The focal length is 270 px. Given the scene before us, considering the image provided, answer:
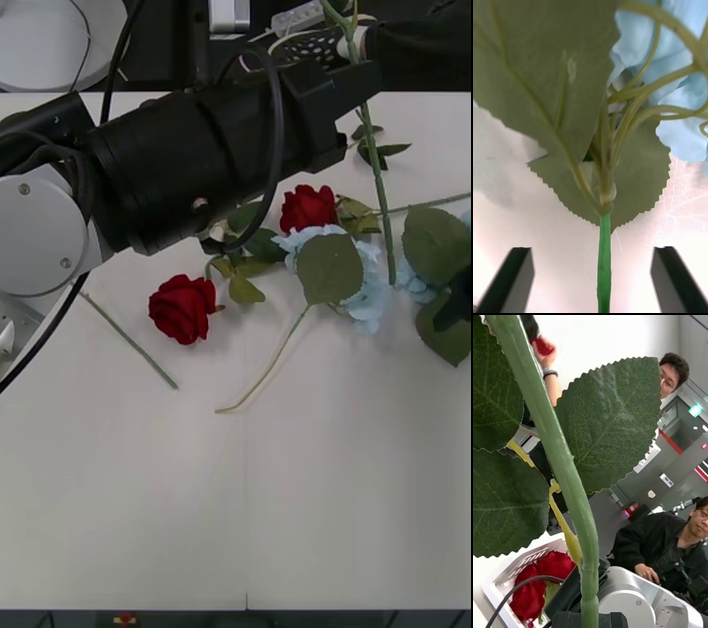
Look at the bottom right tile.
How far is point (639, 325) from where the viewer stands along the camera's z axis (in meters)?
3.341

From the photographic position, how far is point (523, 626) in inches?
20.49

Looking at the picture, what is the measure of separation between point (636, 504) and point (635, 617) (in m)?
5.427

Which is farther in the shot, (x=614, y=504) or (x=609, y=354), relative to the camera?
(x=614, y=504)

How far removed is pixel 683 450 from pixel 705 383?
1.388 meters

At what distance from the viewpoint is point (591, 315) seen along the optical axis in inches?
107.70

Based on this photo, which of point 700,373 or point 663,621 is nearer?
point 663,621

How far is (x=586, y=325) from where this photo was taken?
110.29 inches

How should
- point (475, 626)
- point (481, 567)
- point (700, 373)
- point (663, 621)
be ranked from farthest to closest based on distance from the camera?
point (700, 373) > point (481, 567) > point (475, 626) > point (663, 621)

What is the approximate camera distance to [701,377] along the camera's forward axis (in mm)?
4573

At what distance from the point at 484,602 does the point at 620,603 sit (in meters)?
0.387

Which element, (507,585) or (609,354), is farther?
(609,354)

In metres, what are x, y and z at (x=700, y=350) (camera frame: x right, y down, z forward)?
(1.592, -1.756, 4.019)

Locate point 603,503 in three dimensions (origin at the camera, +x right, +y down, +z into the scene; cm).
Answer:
(25.1, 61.2, 517.5)

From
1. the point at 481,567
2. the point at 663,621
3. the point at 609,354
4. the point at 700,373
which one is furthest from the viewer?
the point at 700,373

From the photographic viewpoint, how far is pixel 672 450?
5.560m

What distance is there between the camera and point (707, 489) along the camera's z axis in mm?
5318

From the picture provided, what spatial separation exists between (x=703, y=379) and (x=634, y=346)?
5.374ft

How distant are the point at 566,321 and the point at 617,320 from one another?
2.376ft

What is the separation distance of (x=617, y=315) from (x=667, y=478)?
3.375 m

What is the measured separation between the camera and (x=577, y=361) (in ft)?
10.107

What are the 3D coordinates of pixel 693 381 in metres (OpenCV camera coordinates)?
(1.851, -1.614, 4.946)

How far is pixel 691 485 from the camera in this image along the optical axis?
5399mm
